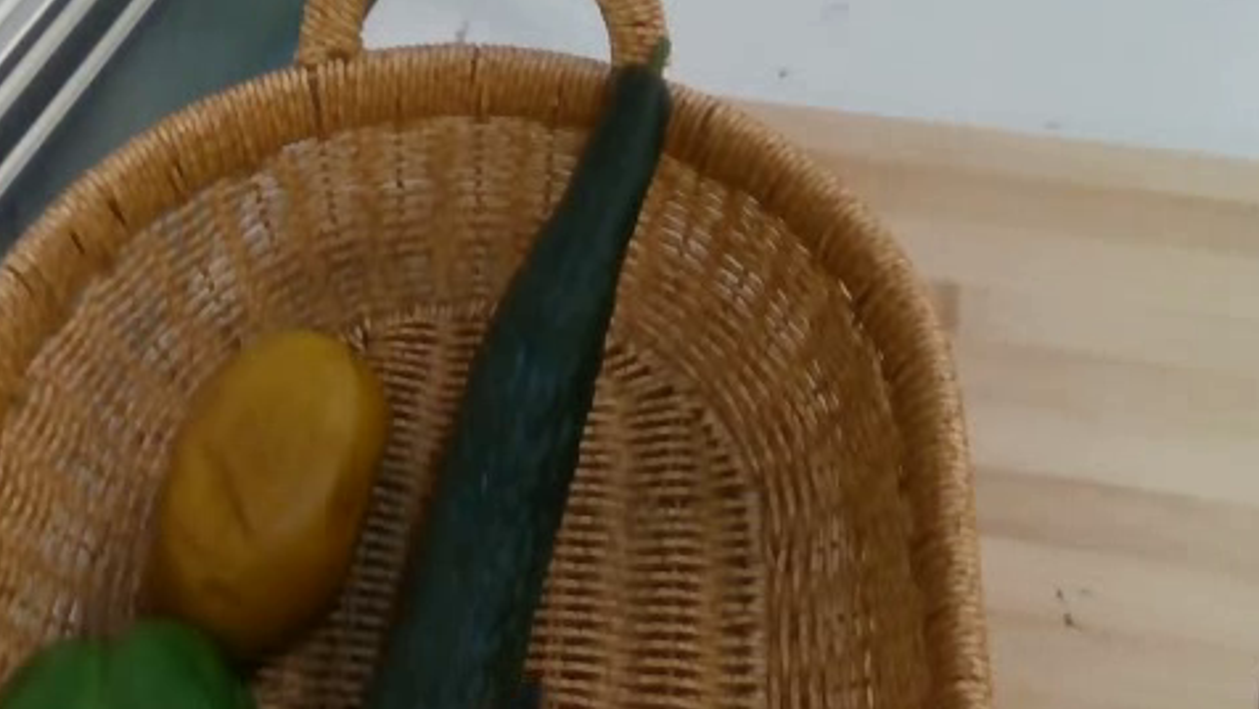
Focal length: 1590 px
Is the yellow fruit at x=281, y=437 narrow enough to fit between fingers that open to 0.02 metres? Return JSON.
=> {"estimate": false}
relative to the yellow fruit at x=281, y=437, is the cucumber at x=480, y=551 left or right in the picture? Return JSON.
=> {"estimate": "right"}
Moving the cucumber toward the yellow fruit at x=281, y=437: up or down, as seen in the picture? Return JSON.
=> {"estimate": "up"}
